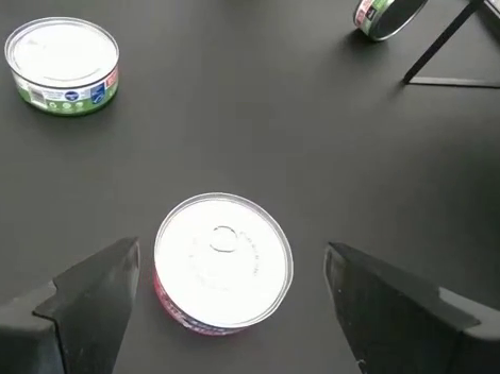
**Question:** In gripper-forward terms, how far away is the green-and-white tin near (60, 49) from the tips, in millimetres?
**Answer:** 202 mm forward.

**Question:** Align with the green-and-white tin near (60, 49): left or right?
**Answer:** For the green-and-white tin near (60, 49), it's left.

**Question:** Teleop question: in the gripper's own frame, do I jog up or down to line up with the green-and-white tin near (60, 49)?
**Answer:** You'd move up.

